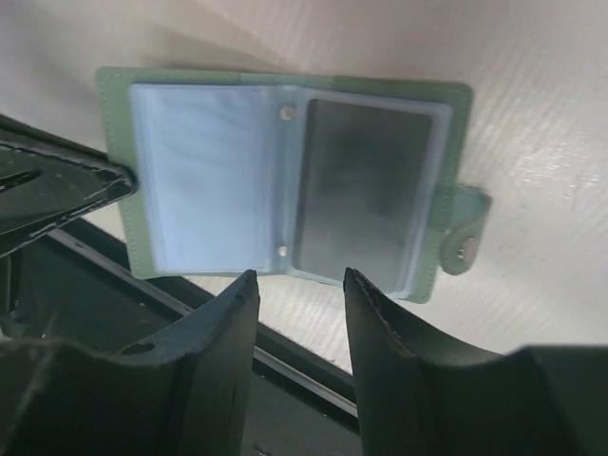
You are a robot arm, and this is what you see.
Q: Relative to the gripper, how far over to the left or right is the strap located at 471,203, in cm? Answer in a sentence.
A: The side-to-side move that centers the gripper on the strap located at 471,203 is 7.6 centimeters right.
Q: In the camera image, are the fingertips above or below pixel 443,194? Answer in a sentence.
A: The fingertips appear below pixel 443,194 in the camera image.
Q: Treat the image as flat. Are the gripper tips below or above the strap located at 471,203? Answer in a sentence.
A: In the image, the gripper tips are below the strap located at 471,203.
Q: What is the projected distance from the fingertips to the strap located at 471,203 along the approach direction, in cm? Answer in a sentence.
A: Projected onto the approach axis, the distance from the fingertips to the strap located at 471,203 comes to 3.5 centimeters.
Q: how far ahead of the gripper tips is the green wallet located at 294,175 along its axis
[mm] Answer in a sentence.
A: The green wallet located at 294,175 lies ahead of the gripper tips, along the gripper axis, by 56 millimeters.
